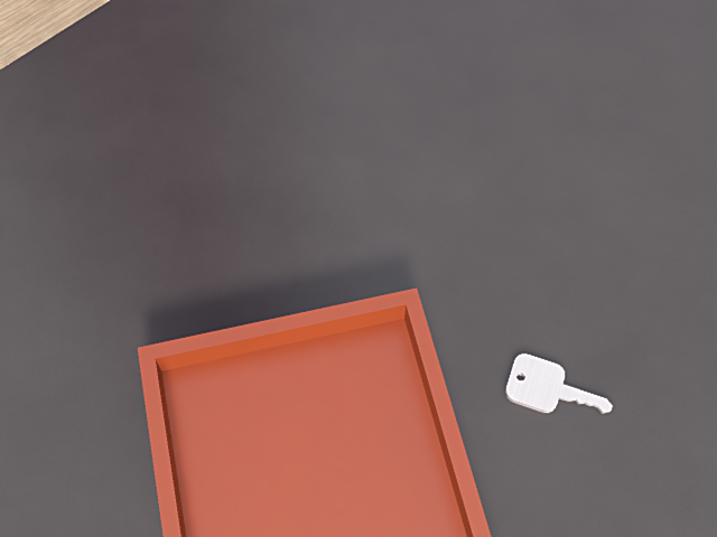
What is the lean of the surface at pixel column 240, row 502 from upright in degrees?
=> 90 degrees
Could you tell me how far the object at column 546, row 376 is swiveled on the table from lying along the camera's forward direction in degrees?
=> 71 degrees
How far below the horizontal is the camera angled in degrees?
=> 63 degrees
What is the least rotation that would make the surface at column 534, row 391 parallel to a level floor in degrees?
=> 0 degrees
